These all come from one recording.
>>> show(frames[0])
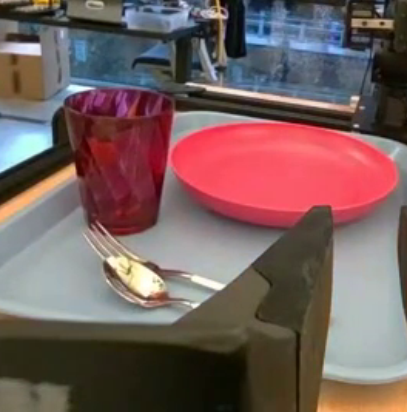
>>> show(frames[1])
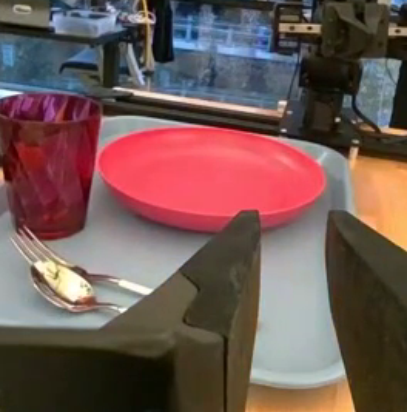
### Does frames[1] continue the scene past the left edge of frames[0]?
No

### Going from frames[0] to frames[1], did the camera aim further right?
Yes

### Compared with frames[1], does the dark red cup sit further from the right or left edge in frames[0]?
Left

